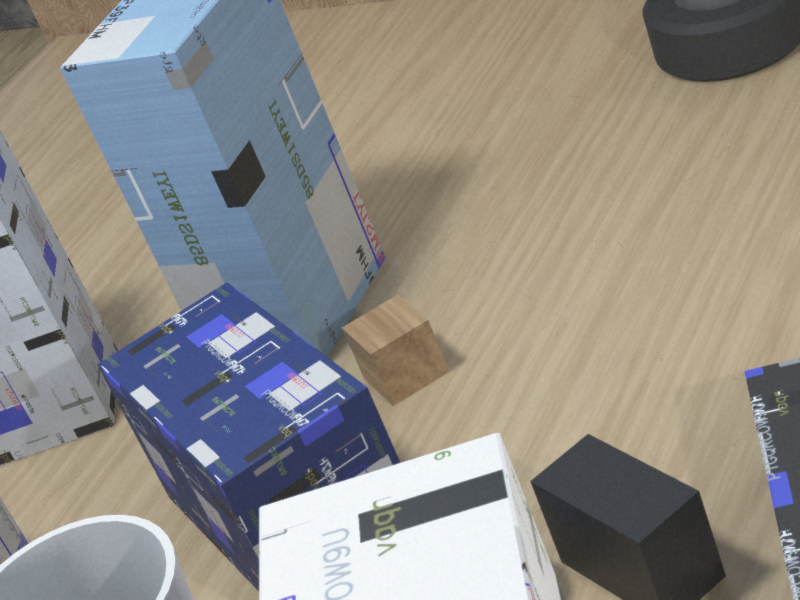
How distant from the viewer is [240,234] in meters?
0.769

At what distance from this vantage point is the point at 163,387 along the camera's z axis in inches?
27.26

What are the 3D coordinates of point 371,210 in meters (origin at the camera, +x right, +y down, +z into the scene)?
(-0.015, -0.048, 0.916)

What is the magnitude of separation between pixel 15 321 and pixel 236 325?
13.5 cm

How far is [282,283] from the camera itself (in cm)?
78.2

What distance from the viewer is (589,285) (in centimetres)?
79.3

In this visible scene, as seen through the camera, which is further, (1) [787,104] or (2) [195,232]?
(1) [787,104]

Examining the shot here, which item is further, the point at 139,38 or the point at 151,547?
the point at 139,38

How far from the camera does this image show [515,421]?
73.1cm

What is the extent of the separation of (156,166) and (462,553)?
43.8cm

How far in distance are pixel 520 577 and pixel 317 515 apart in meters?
0.057

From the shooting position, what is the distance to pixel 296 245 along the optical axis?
79.5 centimetres

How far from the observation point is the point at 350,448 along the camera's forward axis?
0.653 m

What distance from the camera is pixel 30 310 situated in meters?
0.790

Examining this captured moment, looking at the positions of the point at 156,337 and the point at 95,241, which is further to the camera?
the point at 95,241

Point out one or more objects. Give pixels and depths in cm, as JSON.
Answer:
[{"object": "box", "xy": [242, 417], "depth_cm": 65.7}, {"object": "block", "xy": [628, 524], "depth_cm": 59.4}]

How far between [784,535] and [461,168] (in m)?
0.390

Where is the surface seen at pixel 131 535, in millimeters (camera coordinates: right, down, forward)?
(-92, 80, 587)
